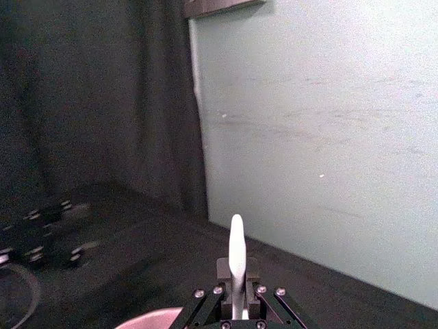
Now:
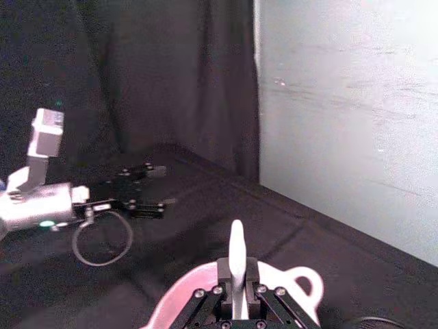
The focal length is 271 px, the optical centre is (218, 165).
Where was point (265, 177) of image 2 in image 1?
[213, 211]
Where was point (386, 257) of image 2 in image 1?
[337, 286]
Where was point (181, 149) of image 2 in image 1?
[119, 187]
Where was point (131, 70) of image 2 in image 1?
[60, 103]
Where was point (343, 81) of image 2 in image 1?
[281, 111]
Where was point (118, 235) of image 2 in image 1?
[24, 296]
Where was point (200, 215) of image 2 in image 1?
[134, 260]
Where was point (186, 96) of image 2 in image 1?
[125, 131]
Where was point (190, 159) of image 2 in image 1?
[129, 197]
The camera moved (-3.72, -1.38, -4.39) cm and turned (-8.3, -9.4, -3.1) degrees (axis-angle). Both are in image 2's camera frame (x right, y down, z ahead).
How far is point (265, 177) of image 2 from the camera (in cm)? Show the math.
Match in image 1: (213, 211)
Lens distortion: small
With the camera's turn undone = (213, 211) rotated by (8.3, 9.4, 3.1) degrees = (256, 172)
Parallax in x = 256 − 265 = -9 px, too small to triangulate
Estimated depth ≈ 104.7 cm
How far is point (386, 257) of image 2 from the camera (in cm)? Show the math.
Match in image 1: (337, 286)
Lens distortion: small
With the camera's turn undone = (337, 286) rotated by (8.3, 9.4, 3.1) degrees = (380, 257)
Parallax in x = 380 − 386 = -6 px, too small to triangulate
Estimated depth ≈ 42.5 cm
